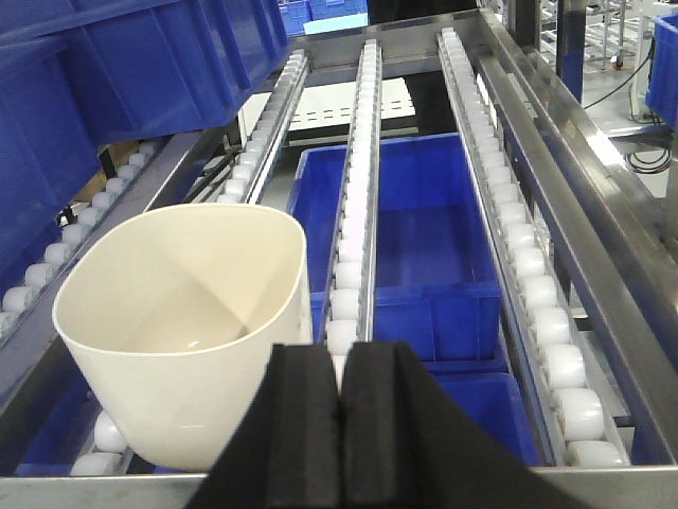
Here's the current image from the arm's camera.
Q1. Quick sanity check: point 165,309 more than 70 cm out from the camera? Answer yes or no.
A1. No.

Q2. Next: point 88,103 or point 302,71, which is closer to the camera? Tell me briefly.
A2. Point 88,103, by the look of it.

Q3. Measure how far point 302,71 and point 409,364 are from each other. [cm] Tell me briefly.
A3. About 88.2 cm.

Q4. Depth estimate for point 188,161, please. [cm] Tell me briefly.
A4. Roughly 64.7 cm.

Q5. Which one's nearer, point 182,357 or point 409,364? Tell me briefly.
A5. Point 409,364 is nearer.

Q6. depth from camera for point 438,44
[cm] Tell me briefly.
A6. Its depth is about 95.0 cm.

